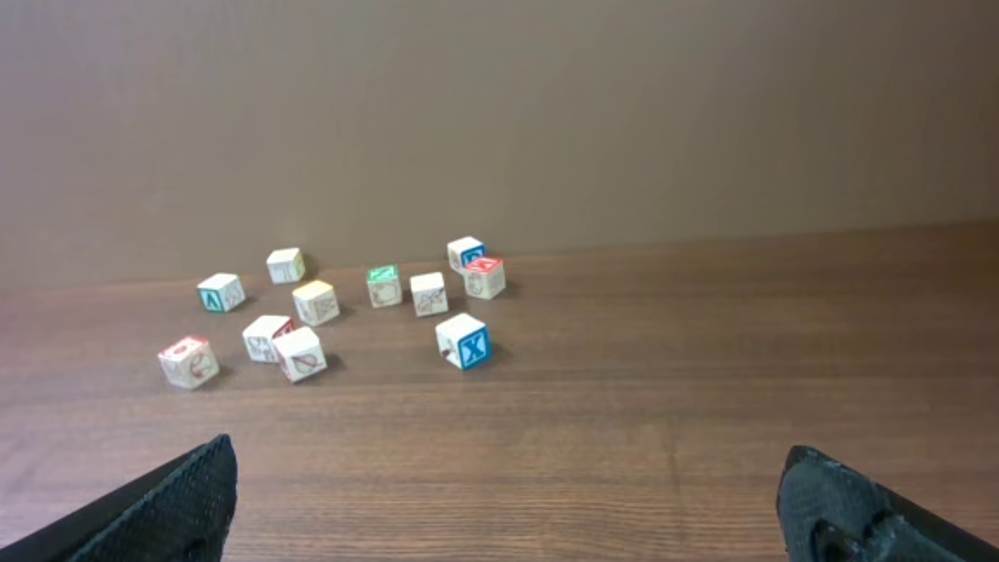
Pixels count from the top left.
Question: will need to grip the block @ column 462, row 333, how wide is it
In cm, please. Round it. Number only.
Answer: 4

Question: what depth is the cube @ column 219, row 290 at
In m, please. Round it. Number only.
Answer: 0.58

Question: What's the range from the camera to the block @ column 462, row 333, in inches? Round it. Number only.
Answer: 18

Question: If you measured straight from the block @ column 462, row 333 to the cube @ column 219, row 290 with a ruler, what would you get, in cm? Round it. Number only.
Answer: 29

